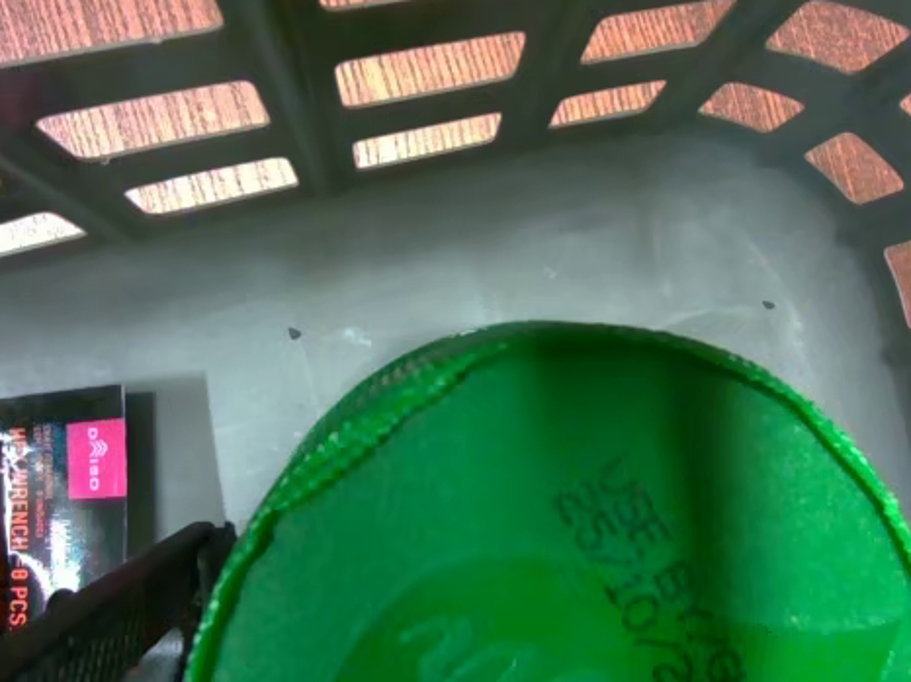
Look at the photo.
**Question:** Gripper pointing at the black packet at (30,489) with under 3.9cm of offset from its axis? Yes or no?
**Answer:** no

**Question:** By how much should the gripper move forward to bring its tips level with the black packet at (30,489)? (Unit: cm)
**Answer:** 1.9cm

